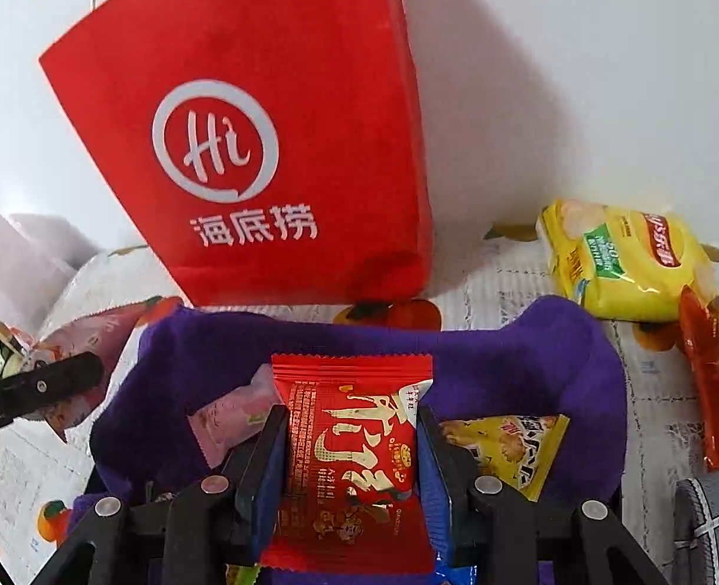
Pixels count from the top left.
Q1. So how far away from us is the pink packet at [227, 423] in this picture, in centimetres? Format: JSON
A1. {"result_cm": 20.5}

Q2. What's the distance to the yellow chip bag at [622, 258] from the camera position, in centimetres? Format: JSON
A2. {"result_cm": 21.7}

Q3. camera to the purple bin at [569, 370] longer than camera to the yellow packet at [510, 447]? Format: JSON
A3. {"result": true}

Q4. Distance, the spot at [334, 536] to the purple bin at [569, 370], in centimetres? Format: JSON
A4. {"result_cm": 16.5}

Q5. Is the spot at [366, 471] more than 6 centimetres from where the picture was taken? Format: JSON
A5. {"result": true}

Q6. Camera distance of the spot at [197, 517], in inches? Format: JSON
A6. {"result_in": 2.3}

